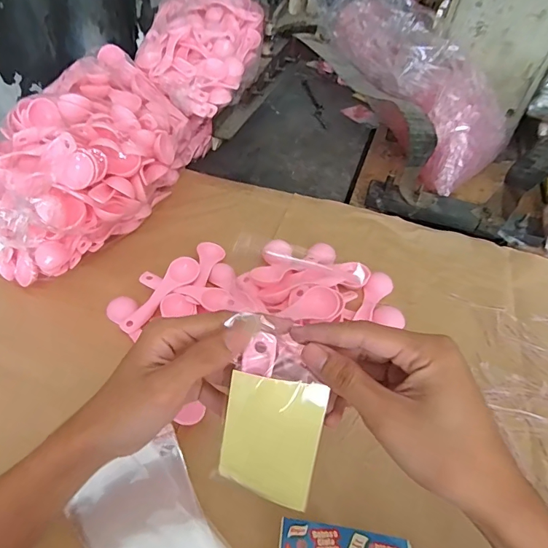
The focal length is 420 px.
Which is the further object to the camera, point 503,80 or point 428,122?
point 503,80

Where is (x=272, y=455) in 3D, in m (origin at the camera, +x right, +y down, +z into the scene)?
(-0.002, 0.117, 0.264)

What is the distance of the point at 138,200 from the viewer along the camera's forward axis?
487mm

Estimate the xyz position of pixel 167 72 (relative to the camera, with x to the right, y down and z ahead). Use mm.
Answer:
(-154, -284, 607)

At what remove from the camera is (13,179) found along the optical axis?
43.4cm

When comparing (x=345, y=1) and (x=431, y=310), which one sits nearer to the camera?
(x=431, y=310)

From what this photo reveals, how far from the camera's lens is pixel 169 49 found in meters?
0.627

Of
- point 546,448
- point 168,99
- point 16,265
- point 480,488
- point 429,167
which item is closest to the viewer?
point 480,488

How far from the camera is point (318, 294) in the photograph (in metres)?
0.449

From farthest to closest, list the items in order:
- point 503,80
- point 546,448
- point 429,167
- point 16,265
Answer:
point 503,80
point 429,167
point 16,265
point 546,448

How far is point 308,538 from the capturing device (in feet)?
0.967

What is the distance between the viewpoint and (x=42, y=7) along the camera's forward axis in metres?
1.080

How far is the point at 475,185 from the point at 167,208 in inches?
19.75

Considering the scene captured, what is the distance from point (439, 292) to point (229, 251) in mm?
265

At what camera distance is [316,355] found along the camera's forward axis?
0.817ft

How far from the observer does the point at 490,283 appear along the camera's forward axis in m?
0.555

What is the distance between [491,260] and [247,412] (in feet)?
1.503

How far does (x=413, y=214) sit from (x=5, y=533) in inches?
23.78

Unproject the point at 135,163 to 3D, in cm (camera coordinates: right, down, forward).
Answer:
(-15.8, -12.3, 47.0)

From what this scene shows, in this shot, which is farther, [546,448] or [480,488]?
[546,448]

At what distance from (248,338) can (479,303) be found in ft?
1.227

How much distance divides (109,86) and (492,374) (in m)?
0.569

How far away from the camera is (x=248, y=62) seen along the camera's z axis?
701 millimetres
